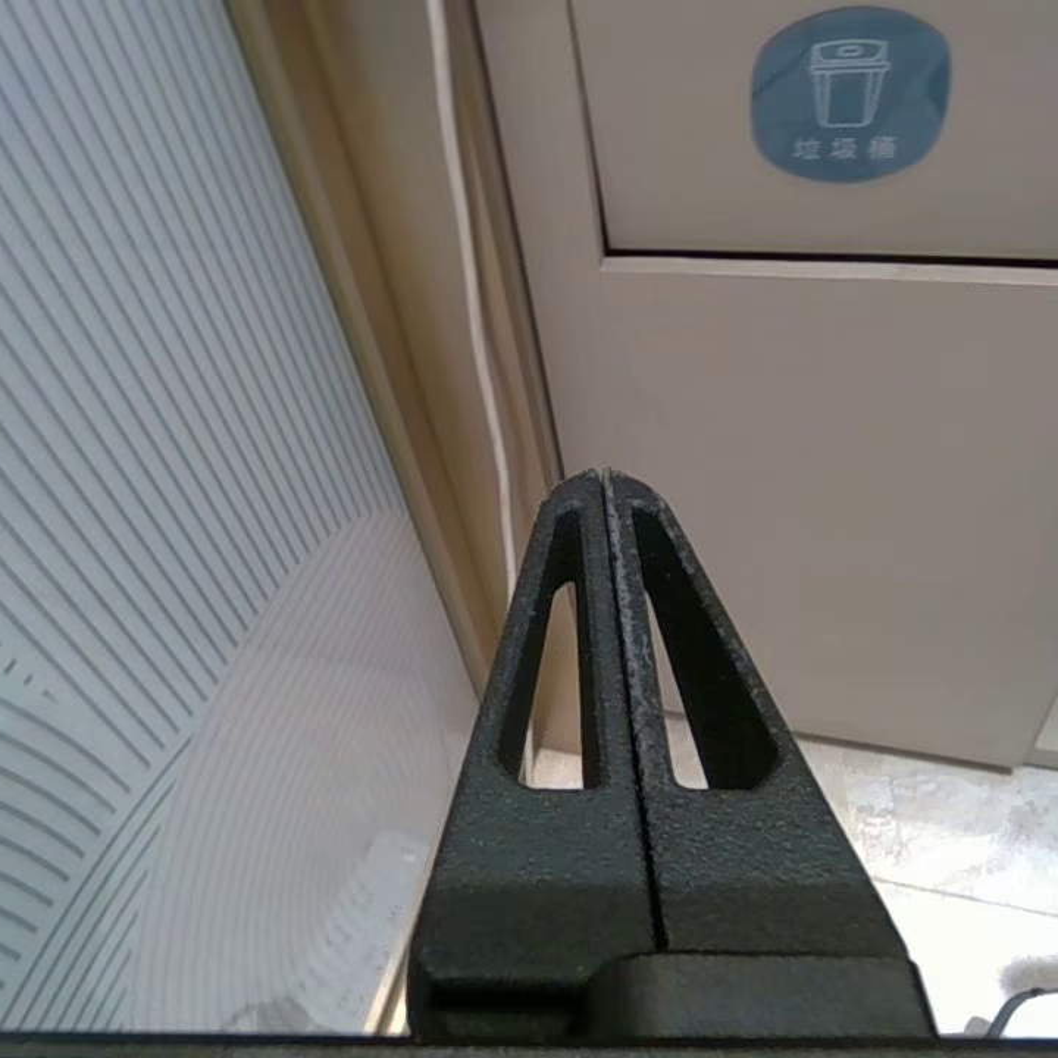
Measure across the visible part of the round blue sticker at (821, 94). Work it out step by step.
Real span: about 9.9 cm
Edges: (751, 94), (948, 94)
Apparent span = 948 - 751 = 197 px
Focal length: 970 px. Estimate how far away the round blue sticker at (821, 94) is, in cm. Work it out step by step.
Distance = focal length * real span / apparent span = 970 * 9.9 / 197 = 48.7 cm
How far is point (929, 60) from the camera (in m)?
0.479
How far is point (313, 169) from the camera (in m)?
0.502
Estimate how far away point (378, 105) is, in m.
0.508
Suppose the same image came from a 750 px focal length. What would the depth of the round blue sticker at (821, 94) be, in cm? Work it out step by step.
Distance = focal length * real span / apparent span = 750 * 9.9 / 197 = 37.7 cm
